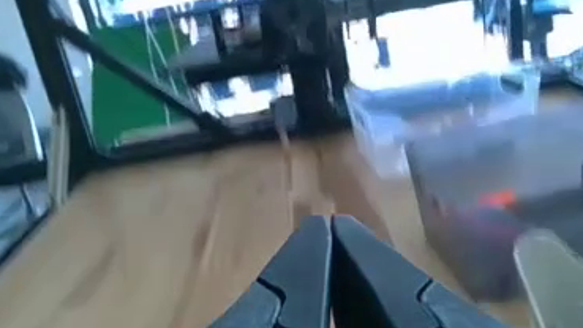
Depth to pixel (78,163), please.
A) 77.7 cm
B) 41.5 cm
A

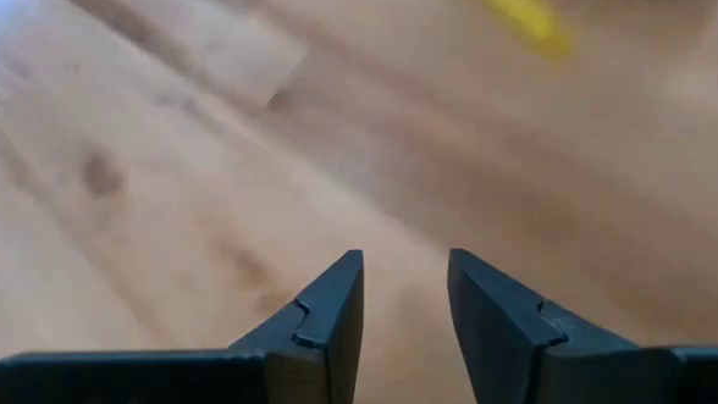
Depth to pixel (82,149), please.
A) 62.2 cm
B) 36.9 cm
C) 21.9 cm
C

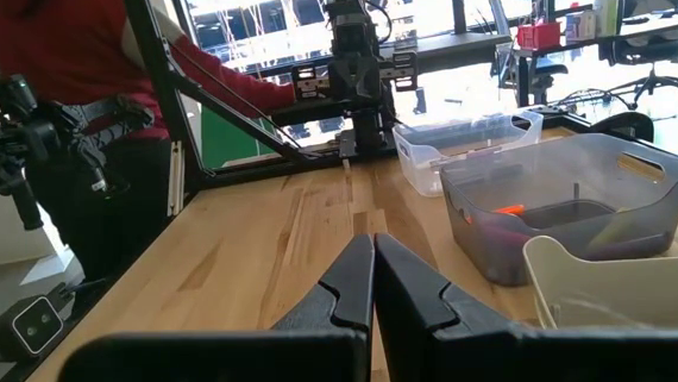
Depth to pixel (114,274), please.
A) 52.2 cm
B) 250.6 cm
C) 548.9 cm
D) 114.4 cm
A

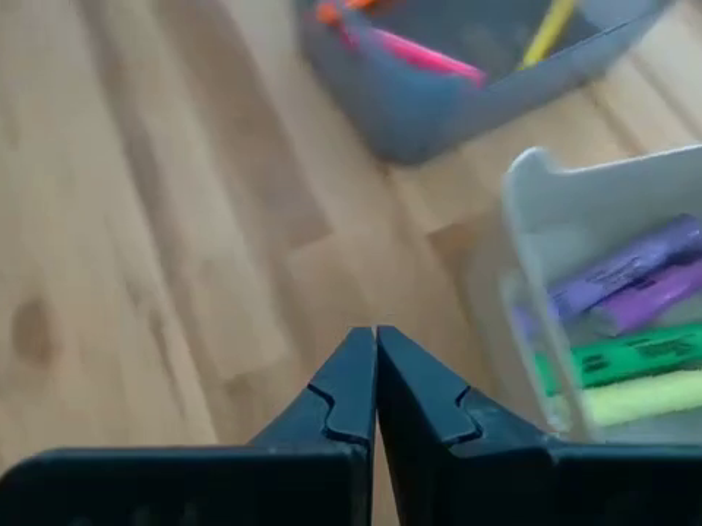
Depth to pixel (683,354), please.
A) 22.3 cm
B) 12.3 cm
A

